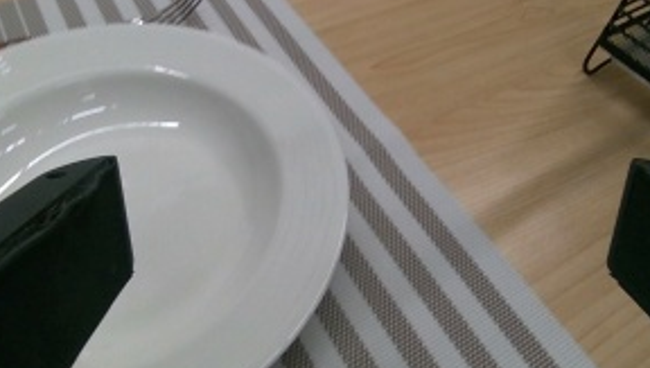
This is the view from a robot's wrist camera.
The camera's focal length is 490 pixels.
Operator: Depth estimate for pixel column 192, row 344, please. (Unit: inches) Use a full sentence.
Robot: In camera coordinates, pixel column 192, row 344 has a depth of 7.3 in.
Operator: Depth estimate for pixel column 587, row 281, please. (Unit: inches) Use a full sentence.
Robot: In camera coordinates, pixel column 587, row 281 has a depth of 9.1 in.
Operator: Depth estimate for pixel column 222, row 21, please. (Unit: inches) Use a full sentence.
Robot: In camera coordinates, pixel column 222, row 21 has a depth of 13.0 in.
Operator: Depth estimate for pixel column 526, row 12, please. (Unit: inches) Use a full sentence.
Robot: In camera coordinates, pixel column 526, row 12 has a depth of 14.0 in.
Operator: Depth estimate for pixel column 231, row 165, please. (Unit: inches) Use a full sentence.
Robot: In camera coordinates, pixel column 231, row 165 has a depth of 9.8 in.
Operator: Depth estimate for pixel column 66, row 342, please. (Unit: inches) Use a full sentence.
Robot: In camera coordinates, pixel column 66, row 342 has a depth of 2.8 in.
